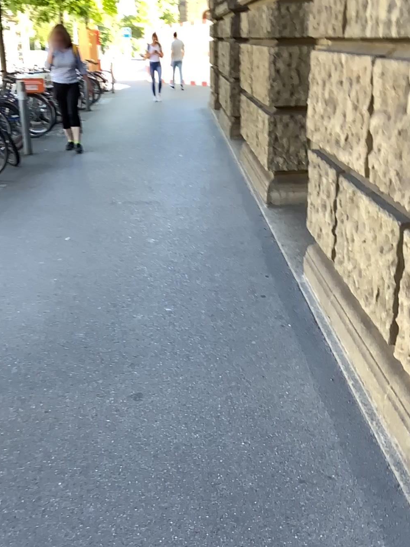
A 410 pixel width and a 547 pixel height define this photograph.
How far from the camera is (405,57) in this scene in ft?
7.02

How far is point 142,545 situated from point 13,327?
5.68 feet

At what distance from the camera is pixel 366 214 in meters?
2.48

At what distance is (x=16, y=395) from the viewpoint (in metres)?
2.69

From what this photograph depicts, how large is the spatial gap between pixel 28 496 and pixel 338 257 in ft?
5.49

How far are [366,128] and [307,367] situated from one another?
1028mm

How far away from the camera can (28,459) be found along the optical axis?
2.28m

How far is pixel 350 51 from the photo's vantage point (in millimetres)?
2601

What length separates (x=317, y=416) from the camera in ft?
8.04

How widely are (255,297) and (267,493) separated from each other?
1614 mm

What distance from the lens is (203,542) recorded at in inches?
73.6

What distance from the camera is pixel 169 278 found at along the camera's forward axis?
3.90 metres

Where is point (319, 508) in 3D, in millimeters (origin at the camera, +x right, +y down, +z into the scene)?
(347, 708, 1982)

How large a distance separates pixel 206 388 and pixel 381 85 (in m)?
1.34

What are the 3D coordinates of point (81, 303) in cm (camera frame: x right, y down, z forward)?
(-68, 16, 360)

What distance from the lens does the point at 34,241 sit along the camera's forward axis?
15.5 ft

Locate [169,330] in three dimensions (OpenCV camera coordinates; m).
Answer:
(-0.17, 0.28, 3.22)

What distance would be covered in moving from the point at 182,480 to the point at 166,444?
8.6 inches
